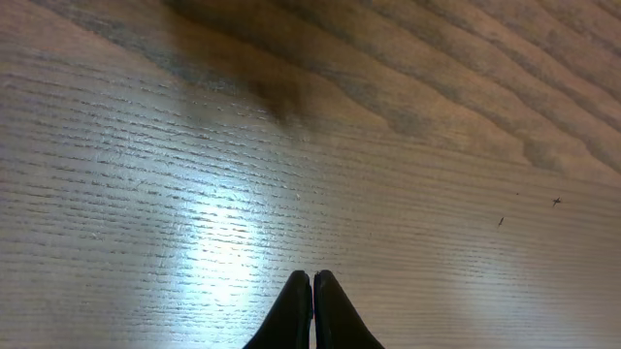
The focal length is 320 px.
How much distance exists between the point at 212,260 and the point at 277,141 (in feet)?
0.211

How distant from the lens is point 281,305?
0.228ft

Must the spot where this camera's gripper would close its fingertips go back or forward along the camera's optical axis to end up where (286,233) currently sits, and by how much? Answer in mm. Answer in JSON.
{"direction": "forward", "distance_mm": 53}

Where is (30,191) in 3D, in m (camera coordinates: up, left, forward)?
(-0.006, 0.102, 0.112)

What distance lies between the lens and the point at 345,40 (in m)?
0.117

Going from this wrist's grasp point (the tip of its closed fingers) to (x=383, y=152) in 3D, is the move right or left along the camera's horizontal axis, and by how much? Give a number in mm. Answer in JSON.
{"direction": "right", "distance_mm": 33}

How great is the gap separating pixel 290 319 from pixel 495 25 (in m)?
0.137

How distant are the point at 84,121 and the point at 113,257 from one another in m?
0.059

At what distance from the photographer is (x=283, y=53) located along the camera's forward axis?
113 millimetres

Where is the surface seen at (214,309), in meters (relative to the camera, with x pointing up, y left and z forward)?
(-0.068, 0.049, 0.158)

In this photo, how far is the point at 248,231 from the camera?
142mm

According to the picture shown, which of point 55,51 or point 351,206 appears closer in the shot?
point 55,51

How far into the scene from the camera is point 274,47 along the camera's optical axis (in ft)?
0.366

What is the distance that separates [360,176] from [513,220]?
0.355 ft

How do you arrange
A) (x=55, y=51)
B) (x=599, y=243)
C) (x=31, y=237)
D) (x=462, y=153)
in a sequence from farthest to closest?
(x=599, y=243) > (x=462, y=153) > (x=31, y=237) > (x=55, y=51)

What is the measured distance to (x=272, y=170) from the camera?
13.2 cm

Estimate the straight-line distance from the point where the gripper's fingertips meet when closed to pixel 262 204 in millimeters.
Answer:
52

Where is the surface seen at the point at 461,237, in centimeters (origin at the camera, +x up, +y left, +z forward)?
(-3.6, -8.5, 18.0)

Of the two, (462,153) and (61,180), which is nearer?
(61,180)

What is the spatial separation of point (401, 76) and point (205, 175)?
89mm

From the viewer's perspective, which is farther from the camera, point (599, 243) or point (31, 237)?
point (599, 243)

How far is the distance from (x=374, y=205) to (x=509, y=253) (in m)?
0.110

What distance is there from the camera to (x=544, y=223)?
0.193 m

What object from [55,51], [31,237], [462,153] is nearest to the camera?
[55,51]

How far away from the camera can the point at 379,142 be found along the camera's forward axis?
0.139m

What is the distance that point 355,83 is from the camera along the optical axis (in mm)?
125

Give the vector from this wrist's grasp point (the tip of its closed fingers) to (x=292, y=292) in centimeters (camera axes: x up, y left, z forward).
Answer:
(0.5, 0.4, -1.9)
